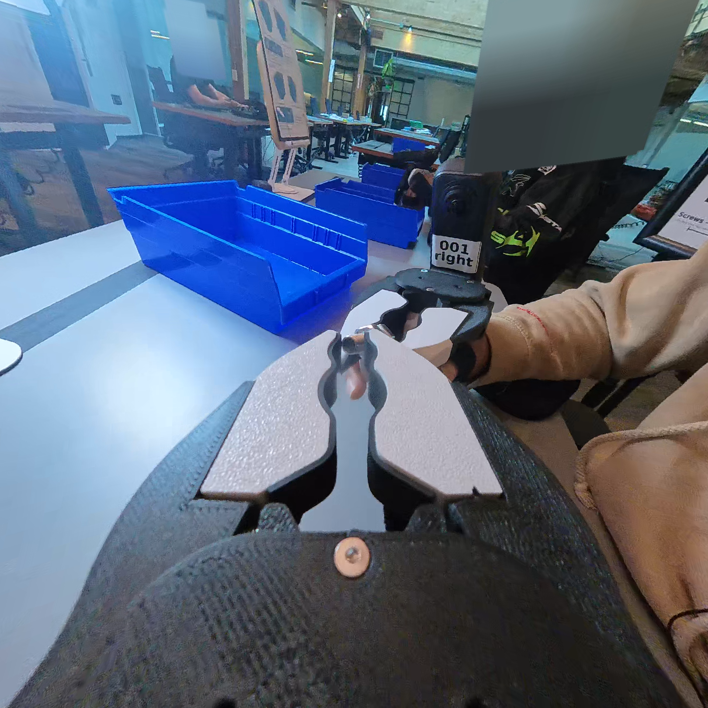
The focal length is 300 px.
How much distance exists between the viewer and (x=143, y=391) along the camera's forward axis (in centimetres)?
27.7

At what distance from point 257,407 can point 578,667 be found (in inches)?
3.06

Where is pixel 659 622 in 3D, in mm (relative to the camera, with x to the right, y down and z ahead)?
(206, 181, 200)

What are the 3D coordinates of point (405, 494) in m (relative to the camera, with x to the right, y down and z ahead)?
(0.012, 0.032, 0.068)

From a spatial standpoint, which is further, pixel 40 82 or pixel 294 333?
pixel 40 82

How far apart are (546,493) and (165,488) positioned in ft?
0.270

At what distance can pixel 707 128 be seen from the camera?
4.149 metres

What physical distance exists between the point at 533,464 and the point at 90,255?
1.998 feet

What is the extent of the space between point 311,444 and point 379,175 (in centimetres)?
138.0

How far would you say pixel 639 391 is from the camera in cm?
169.0

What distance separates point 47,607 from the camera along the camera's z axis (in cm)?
16.0

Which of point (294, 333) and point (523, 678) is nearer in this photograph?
point (523, 678)

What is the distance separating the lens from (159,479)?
6.6cm

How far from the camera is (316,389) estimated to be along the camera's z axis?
9.2cm

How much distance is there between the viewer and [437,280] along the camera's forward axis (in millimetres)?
237

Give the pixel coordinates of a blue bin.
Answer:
[245, 249]

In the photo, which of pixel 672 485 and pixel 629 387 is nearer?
pixel 672 485

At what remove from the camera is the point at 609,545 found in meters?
0.236
